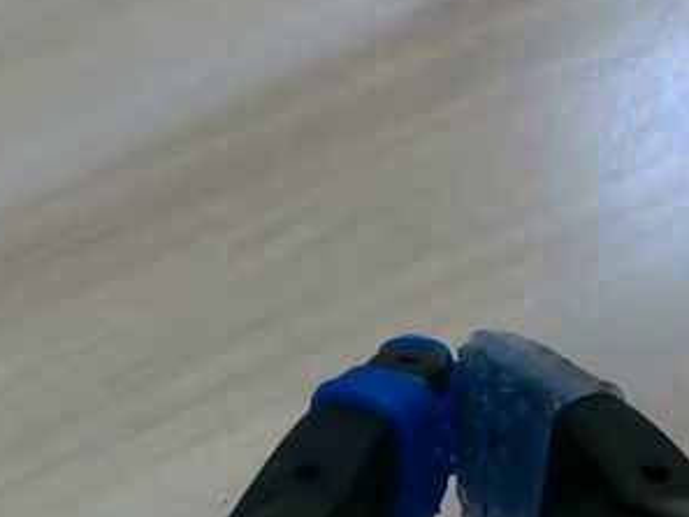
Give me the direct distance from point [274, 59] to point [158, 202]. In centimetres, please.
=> 5 cm or so.
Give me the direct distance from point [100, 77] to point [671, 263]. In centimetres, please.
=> 15 cm or so.
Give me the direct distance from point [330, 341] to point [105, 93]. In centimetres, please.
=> 9 cm or so.
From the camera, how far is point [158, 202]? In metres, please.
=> About 0.23 m.
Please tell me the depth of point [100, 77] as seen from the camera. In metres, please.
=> Its depth is about 0.24 m.
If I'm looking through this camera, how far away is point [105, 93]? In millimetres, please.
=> Roughly 242 mm.
